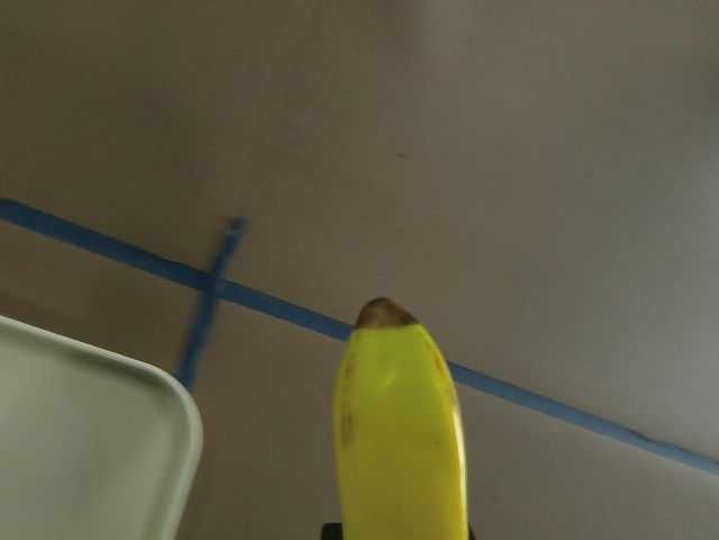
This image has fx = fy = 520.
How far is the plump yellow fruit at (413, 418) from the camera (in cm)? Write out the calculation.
Real size ≈ 3.0 cm
Edge pixels: (334, 424), (460, 416)
Size in the image = √((460 - 334)² + (424 - 416)²) = 126 px
Distance = focal length · real size / size in the image = 520 · 3.0 / 126 = 12.4 cm
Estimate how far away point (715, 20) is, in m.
0.425
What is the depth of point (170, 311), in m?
0.266
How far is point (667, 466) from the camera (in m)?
0.385
